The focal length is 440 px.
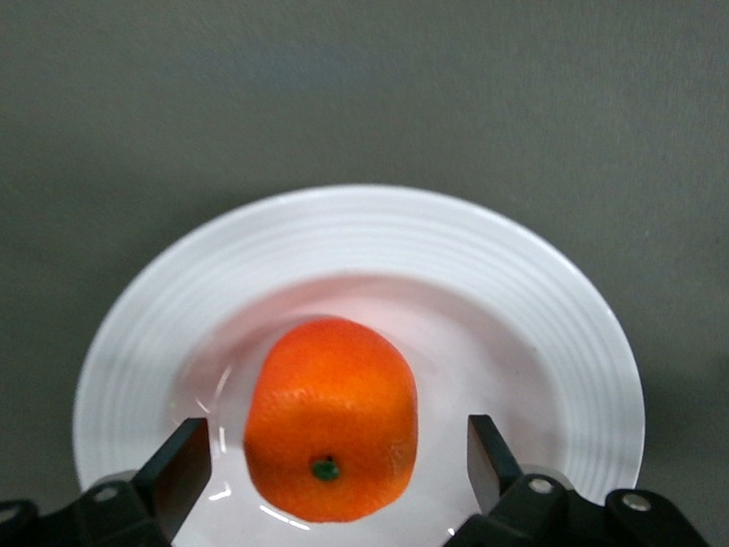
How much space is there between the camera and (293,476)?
13.5 cm

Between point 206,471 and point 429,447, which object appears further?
point 429,447

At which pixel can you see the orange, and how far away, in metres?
[330,423], 0.132 metres

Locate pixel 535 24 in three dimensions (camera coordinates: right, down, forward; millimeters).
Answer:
(60, -91, 157)

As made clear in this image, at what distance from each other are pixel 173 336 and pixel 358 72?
0.118 m

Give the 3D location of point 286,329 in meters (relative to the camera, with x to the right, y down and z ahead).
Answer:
(-0.033, 0.021, 0.178)

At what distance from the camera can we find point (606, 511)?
100 mm

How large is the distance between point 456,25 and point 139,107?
119 mm

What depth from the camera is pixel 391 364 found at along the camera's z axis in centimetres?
15.1

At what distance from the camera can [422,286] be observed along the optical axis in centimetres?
16.6

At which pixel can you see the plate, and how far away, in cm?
(342, 228), 15.3 cm

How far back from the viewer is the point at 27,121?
0.161 meters

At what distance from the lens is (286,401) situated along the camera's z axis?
0.441ft

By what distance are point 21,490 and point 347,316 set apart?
179 mm

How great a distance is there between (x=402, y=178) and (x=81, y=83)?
0.401 feet

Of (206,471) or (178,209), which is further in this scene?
(178,209)

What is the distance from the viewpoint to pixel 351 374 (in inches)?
5.49

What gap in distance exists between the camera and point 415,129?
16.7 centimetres

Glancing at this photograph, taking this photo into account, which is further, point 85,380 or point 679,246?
point 679,246
